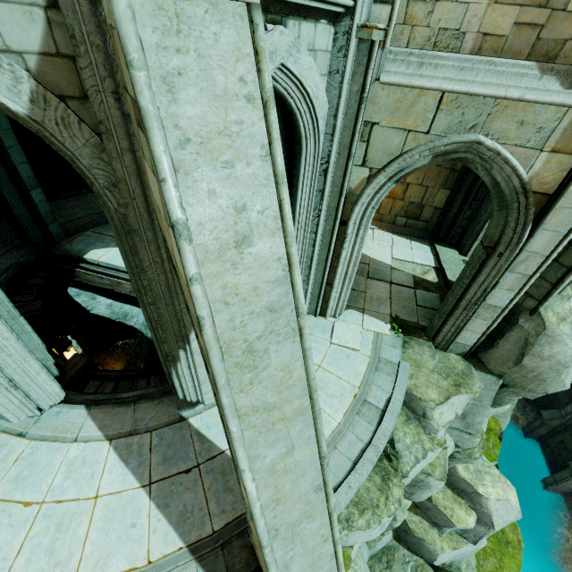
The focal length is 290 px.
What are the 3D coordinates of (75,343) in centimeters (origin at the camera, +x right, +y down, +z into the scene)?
(-1222, 335, 1661)

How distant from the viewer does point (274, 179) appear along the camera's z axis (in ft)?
6.33

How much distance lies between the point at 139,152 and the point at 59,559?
19.5ft

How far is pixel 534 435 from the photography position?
2100 centimetres

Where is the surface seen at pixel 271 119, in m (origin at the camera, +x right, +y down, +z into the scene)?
(-0.09, -1.06, 1.81)

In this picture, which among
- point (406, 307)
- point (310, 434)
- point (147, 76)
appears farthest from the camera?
point (406, 307)

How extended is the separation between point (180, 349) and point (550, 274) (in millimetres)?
7813

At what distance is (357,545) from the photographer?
10164mm

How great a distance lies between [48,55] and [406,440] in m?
8.43

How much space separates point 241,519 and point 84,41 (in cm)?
642

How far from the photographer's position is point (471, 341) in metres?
7.43

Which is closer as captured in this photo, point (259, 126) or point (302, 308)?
point (259, 126)

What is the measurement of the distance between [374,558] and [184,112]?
17475 millimetres

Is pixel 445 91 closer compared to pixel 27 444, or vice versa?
pixel 445 91

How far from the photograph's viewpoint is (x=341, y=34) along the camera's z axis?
4.30 metres

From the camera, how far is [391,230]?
12359mm

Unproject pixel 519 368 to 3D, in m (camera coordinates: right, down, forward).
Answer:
(5.77, 2.04, 7.05)

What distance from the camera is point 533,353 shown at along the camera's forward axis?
6.74m

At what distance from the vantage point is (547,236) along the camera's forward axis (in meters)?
5.37

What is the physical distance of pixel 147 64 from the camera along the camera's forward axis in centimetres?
148

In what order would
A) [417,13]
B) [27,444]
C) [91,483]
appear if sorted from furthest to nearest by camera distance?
[27,444], [91,483], [417,13]

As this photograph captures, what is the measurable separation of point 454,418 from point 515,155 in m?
5.80

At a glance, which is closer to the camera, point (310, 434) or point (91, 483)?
point (310, 434)
